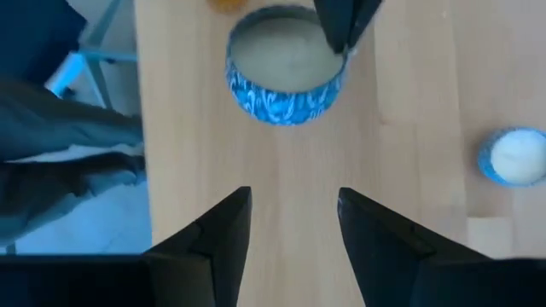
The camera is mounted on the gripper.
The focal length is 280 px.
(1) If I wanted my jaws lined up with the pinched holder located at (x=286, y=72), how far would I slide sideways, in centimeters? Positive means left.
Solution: 0.3
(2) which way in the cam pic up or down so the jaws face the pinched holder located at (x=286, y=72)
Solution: up
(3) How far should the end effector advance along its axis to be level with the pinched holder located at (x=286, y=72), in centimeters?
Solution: 4.9
